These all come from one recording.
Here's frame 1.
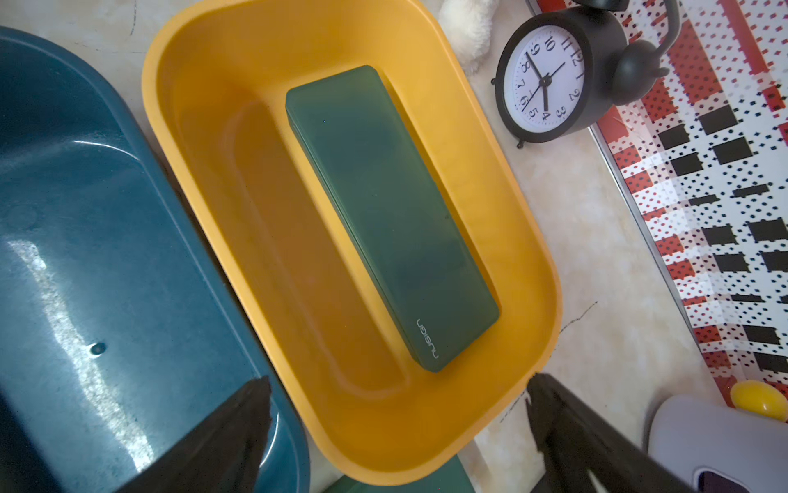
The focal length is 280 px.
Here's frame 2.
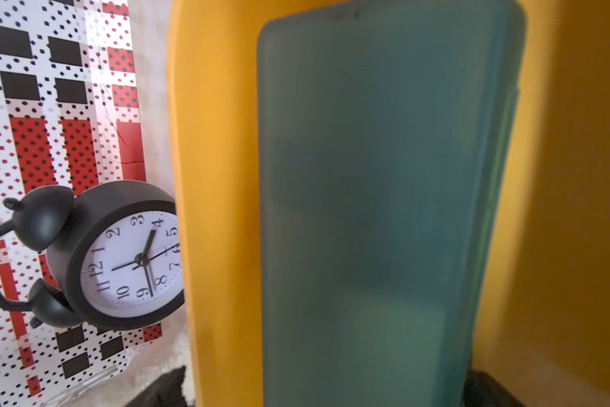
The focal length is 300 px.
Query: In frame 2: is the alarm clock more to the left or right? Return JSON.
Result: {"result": "left"}
